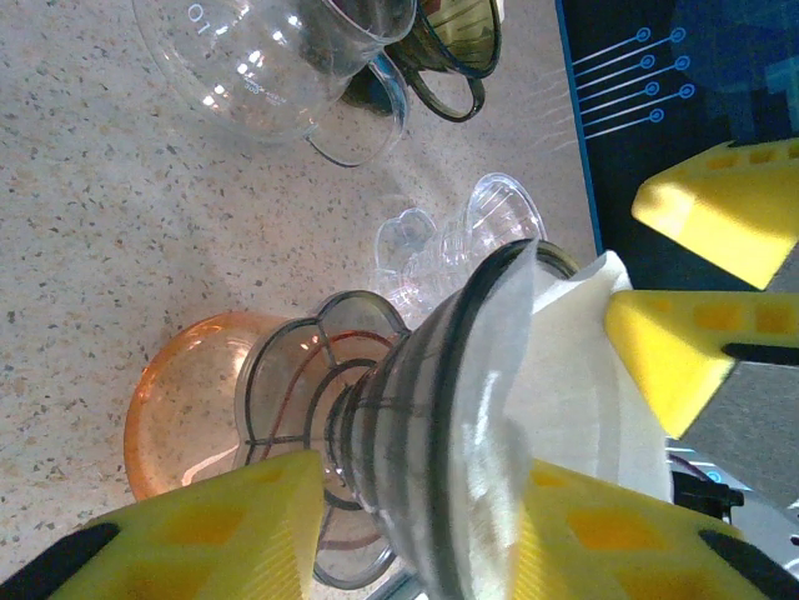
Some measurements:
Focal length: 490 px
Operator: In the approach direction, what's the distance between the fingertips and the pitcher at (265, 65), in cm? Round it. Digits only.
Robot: 17
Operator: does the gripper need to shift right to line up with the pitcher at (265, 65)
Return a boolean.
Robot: False
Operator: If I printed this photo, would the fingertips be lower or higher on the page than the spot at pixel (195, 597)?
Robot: Higher
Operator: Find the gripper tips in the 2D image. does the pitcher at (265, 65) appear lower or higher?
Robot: Higher
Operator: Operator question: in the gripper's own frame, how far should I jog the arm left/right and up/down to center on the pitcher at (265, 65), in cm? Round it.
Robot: 6 to the left / 7 up
